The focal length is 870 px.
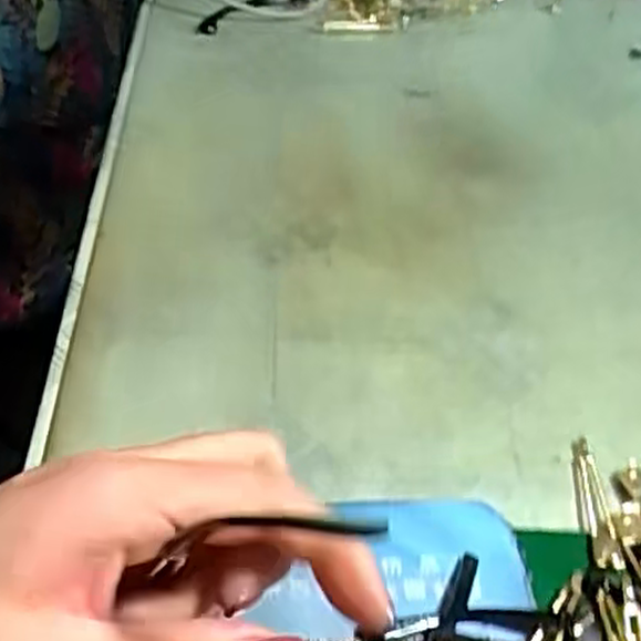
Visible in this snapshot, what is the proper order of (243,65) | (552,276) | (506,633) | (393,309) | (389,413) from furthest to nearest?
(243,65) → (552,276) → (393,309) → (389,413) → (506,633)

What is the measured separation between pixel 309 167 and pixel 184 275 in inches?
4.66

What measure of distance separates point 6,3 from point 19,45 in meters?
0.05

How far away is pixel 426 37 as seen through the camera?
2.192ft

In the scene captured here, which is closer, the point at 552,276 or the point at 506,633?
the point at 506,633

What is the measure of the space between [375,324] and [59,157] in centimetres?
87.5

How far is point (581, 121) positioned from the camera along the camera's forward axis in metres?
0.62

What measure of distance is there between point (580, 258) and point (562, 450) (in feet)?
0.48

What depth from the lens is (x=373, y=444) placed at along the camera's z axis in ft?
1.19

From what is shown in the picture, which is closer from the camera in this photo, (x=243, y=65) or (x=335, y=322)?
(x=335, y=322)

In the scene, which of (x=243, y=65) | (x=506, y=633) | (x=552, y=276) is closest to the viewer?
(x=506, y=633)

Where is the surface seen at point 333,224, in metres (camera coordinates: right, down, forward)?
(0.007, -0.047, 0.469)

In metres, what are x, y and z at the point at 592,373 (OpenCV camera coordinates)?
(0.124, 0.026, 0.402)

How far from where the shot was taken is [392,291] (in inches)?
16.92

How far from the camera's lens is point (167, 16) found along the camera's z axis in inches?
24.59

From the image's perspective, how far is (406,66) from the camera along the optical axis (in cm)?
64.5

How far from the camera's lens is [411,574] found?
30.8 centimetres

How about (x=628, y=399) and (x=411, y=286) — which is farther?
(x=411, y=286)

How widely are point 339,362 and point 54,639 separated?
0.23 m

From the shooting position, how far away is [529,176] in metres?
0.54

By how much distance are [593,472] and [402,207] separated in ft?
0.66

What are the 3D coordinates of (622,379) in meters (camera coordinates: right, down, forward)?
(0.139, 0.029, 0.404)

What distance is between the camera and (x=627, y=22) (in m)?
0.76
